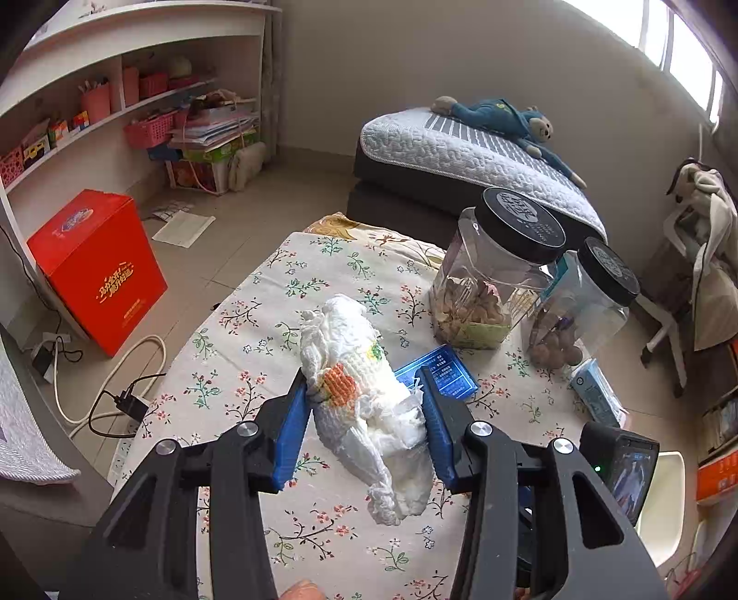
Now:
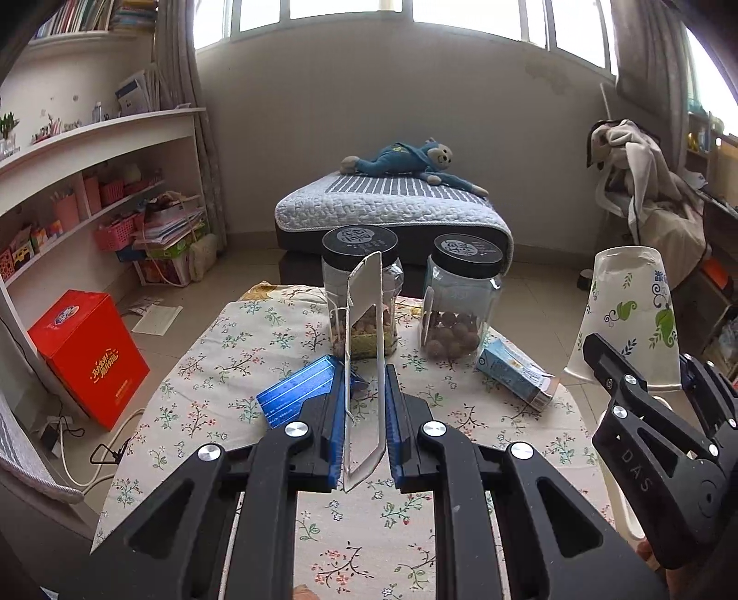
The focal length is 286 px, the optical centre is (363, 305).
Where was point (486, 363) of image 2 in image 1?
[583, 384]
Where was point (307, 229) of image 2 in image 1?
[400, 163]
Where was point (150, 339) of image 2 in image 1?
[172, 251]
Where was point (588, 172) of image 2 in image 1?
[665, 199]
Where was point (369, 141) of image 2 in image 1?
[462, 86]
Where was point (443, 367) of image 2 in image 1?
[543, 376]
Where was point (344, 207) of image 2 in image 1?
[449, 151]
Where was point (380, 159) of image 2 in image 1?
[480, 110]
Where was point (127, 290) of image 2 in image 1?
[154, 191]
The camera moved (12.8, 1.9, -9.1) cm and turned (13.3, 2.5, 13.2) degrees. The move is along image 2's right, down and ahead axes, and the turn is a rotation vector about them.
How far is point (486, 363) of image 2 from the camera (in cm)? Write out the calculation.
Match in image 1: (583, 384)
Lens distortion: too large to triangulate
Depth ~ 35.6 cm
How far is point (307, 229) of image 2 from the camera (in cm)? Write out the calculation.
Match in image 1: (400, 163)
Lens distortion: too large to triangulate
Depth ~ 64.4 cm
